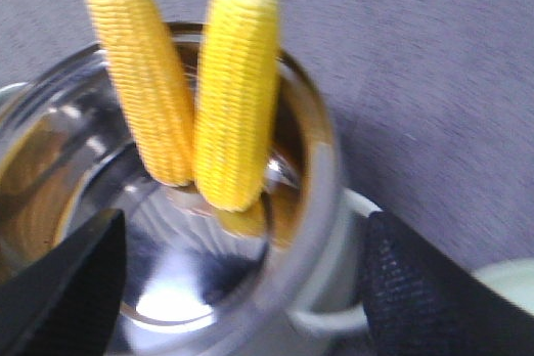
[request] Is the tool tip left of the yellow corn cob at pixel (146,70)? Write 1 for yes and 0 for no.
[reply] 0
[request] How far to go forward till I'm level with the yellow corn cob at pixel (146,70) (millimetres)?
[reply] 204 mm
